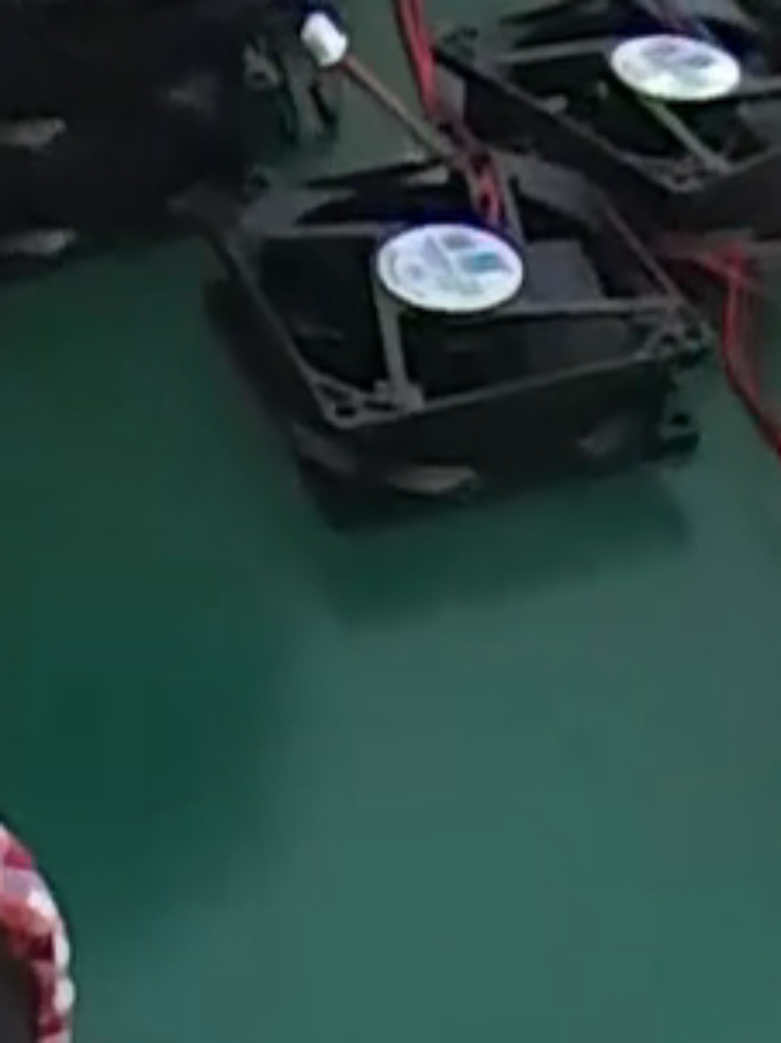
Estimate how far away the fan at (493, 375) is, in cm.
43.6
